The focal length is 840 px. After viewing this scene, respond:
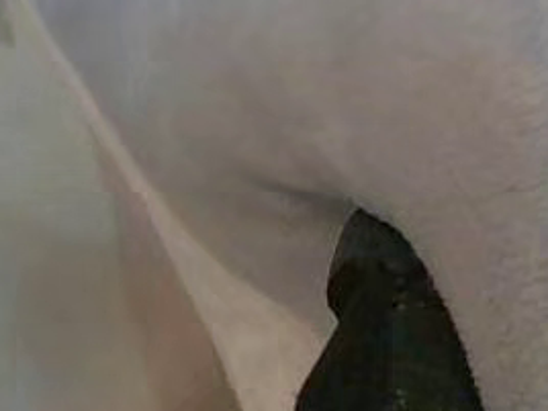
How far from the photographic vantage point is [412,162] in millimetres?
74

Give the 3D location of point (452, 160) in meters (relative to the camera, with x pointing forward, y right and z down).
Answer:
(0.071, 0.015, -0.004)

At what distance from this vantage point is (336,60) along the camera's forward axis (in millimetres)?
91

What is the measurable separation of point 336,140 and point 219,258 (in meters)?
0.066

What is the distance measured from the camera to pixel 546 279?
62mm

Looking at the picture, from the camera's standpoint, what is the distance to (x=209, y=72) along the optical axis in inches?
5.01

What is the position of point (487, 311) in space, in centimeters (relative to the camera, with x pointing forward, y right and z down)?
(6.4, 1.7, 0.8)

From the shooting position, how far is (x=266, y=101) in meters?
0.108

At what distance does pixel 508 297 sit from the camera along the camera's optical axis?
0.063 meters

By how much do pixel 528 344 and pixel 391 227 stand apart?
0.060ft

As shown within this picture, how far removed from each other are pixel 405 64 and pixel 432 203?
17 mm

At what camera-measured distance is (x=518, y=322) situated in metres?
0.062

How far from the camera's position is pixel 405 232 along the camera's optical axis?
0.073 m

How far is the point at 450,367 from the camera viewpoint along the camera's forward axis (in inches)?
2.51

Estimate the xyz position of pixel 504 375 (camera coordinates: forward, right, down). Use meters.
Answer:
(0.061, 0.017, 0.013)
